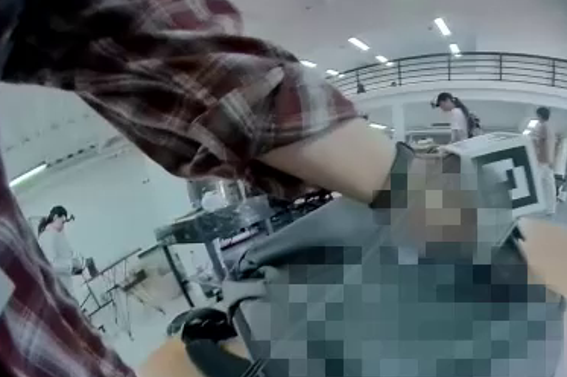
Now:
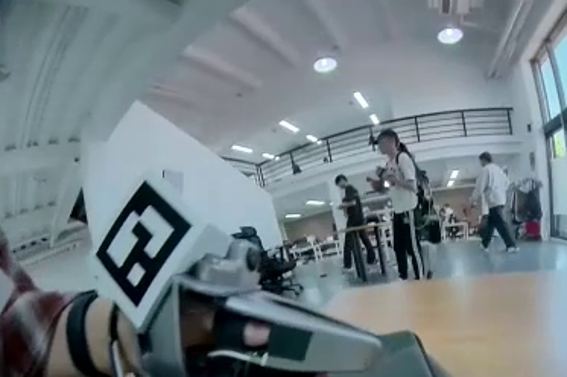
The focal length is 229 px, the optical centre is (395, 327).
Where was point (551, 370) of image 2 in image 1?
out of view
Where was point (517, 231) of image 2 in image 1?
out of view
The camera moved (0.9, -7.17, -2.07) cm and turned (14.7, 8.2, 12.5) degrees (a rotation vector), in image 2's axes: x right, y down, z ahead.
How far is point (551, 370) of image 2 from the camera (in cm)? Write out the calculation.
Same point in image 1: out of view, so can't triangulate
Depth ≈ 34.1 cm
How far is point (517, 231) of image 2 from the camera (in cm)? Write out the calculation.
Same point in image 1: out of view, so can't triangulate
Depth ≈ 527.5 cm
